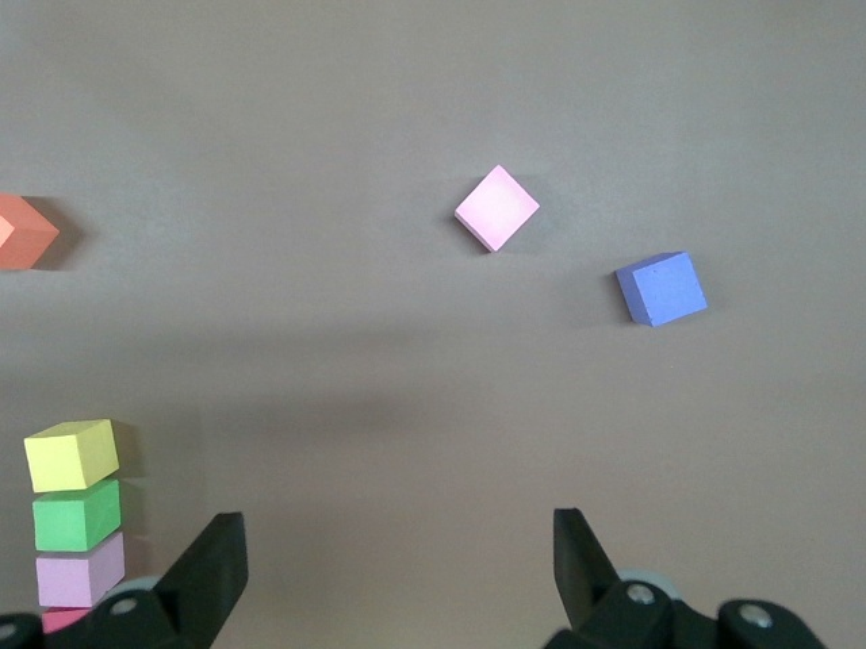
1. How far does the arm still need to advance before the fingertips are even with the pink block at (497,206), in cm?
37.6 centimetres
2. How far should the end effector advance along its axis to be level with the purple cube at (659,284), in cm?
36.8 centimetres
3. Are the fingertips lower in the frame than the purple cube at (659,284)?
yes
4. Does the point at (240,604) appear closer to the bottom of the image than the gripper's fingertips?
yes
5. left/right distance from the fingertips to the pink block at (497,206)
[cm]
7.5 centimetres to the right
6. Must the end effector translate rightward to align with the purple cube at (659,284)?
yes
